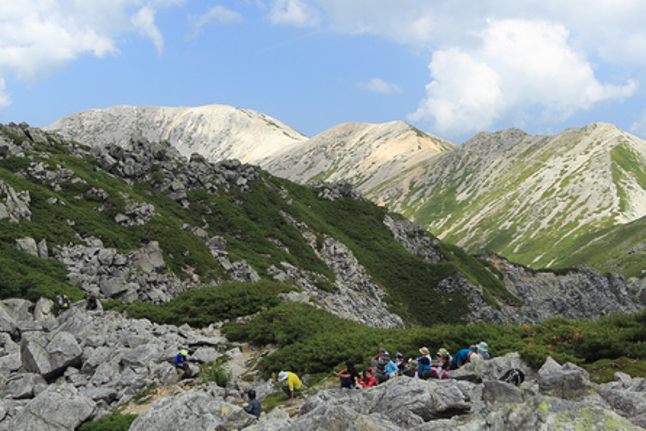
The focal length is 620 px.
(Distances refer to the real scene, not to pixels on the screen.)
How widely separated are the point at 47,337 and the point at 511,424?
3098 centimetres

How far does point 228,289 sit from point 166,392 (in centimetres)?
2019

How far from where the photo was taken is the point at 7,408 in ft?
85.9

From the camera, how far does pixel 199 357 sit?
34.8 meters

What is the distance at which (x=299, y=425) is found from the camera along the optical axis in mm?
16141

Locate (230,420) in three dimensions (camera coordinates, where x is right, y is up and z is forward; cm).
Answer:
(-342, -727, 2154)

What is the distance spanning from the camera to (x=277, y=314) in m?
41.6

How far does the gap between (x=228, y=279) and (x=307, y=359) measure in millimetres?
47350

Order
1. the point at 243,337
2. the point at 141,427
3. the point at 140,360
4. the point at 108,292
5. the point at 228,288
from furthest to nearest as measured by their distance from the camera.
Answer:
the point at 108,292 → the point at 228,288 → the point at 243,337 → the point at 140,360 → the point at 141,427

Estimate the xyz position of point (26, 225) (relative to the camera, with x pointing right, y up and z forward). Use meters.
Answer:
(-33.00, -1.26, 64.09)

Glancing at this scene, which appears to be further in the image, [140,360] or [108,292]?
[108,292]

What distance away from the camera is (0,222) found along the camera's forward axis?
6198cm

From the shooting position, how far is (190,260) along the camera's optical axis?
76.7 m

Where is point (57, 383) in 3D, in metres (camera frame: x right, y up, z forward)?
(-14.21, -9.02, 30.91)

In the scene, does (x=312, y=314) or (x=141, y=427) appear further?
(x=312, y=314)

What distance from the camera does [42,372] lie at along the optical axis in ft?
102

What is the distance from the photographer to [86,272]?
61.7m

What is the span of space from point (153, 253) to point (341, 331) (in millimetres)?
38568

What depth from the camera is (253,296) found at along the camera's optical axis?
47292mm

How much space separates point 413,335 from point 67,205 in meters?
53.5

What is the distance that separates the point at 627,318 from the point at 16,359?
33842 millimetres

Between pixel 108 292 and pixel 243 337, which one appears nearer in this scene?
pixel 243 337

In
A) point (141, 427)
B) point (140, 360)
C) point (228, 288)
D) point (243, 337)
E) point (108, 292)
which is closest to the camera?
point (141, 427)
